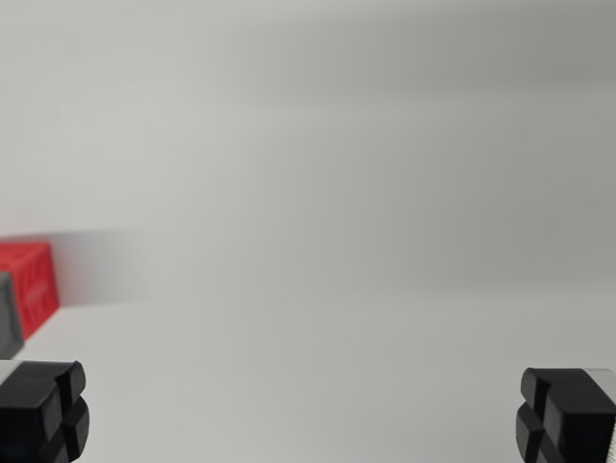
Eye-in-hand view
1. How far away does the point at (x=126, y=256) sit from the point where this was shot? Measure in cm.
Roughly 41.0 cm from the viewpoint.
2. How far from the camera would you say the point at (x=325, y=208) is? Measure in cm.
The depth is 39.7 cm.
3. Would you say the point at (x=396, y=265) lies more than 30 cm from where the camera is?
yep
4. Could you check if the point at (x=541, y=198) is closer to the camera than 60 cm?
yep
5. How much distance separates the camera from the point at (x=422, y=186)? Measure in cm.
Its depth is about 39.1 cm.
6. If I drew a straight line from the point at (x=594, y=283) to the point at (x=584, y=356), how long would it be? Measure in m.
0.060 m
